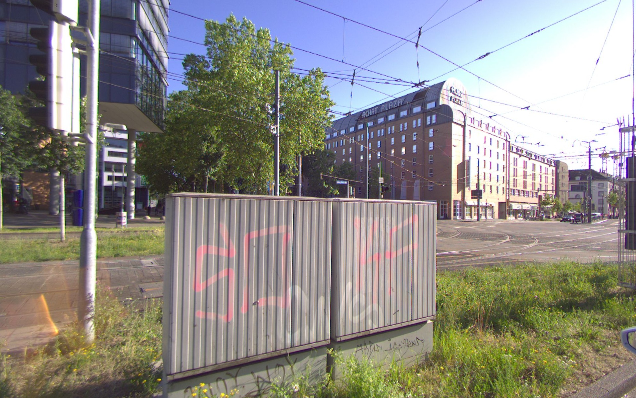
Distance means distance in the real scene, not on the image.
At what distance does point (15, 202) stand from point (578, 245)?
4622cm

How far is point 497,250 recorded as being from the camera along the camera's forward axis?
12750 millimetres

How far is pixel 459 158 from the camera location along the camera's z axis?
69.3 meters

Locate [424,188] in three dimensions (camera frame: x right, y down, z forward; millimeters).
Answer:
(22835, -2734, 71511)

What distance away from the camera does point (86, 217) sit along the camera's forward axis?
3.82 meters

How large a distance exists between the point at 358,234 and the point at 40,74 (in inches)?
137

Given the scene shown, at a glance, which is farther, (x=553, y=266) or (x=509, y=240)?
(x=509, y=240)

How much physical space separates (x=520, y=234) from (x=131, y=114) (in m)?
35.2

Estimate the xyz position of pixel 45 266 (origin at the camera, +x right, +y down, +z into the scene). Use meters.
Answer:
(-7.00, 1.58, 8.29)

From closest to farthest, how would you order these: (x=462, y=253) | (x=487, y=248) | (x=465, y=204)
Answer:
(x=462, y=253) → (x=487, y=248) → (x=465, y=204)

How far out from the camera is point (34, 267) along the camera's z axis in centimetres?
818

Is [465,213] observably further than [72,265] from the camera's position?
Yes

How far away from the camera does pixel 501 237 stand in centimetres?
1888

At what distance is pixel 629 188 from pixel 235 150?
35.1 metres

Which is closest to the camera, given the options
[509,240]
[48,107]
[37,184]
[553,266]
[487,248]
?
[48,107]

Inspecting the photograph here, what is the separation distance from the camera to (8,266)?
318 inches

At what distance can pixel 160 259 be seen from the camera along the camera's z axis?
382 inches

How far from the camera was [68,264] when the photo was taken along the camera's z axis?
8.57 metres

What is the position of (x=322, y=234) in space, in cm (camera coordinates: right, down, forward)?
(1, 24, 246)

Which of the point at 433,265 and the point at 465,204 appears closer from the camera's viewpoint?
the point at 433,265

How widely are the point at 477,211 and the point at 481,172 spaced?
10.4m

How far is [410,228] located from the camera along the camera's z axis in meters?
2.97

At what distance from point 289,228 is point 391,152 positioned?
264ft
